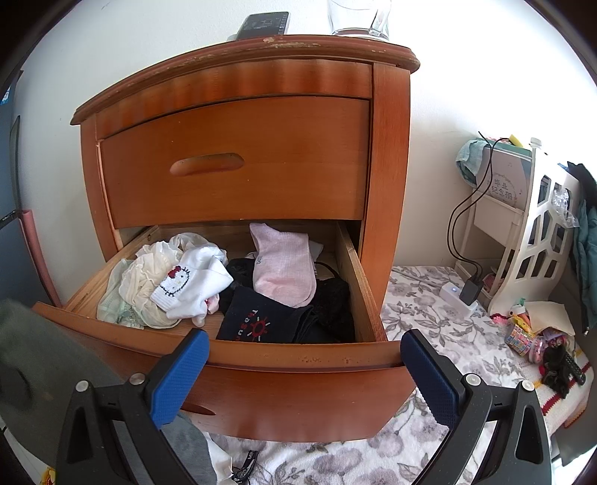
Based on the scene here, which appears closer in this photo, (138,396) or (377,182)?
(138,396)

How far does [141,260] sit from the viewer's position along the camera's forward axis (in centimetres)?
25.9

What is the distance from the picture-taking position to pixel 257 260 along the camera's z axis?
0.31m

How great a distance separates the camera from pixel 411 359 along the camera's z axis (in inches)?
3.59

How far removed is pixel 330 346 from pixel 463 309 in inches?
21.86

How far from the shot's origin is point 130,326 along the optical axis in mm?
226

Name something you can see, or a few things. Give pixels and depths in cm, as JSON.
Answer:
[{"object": "open drawer", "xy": [299, 359], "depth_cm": 10.8}]

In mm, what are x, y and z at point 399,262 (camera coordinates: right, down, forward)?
(320, 0, 714)

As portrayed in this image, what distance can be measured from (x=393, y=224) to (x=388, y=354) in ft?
0.65

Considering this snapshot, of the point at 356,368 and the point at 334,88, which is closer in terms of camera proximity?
the point at 356,368

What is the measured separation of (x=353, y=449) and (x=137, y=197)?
1.602ft

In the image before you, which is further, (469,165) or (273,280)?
(469,165)

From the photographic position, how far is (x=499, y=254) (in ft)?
2.21

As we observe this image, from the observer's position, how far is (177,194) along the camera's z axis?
0.26 m

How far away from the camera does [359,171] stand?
246mm

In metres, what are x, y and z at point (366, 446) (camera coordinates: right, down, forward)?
(0.097, 0.278, 0.254)

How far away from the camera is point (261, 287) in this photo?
0.28 m

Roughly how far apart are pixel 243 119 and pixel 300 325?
0.23m
